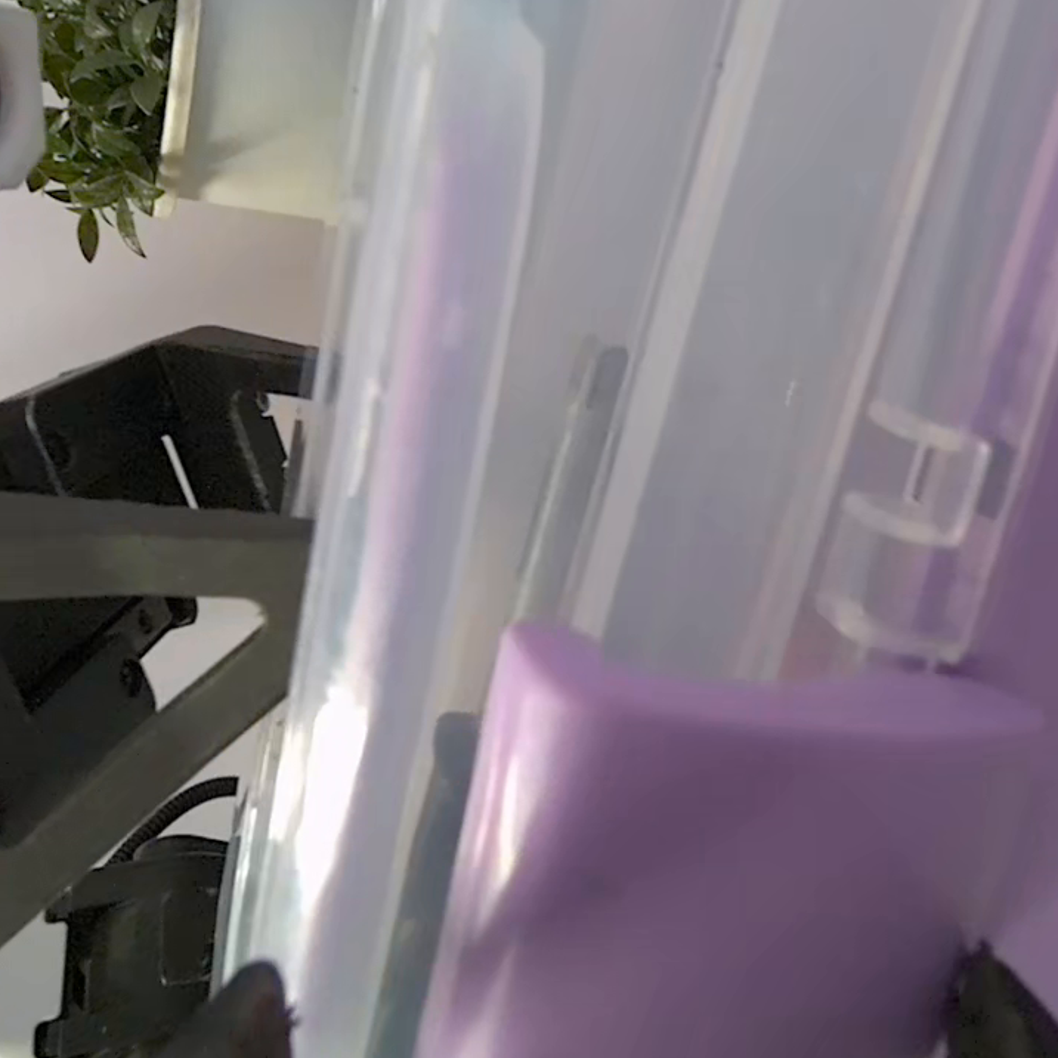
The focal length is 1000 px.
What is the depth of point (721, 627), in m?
0.092
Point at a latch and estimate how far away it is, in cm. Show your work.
Location: (724, 950)
Endpoints: (447, 903), (947, 991)
Apparent size = sqrt((947 - 447)^2 + (991 - 903)^2) = 508 px
Actual size: about 4.5 cm
Depth = focal length * actual size / apparent size = 1000 * 4.5 / 508 = 8.9 cm
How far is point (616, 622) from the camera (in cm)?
9.2
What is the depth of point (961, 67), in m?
0.083
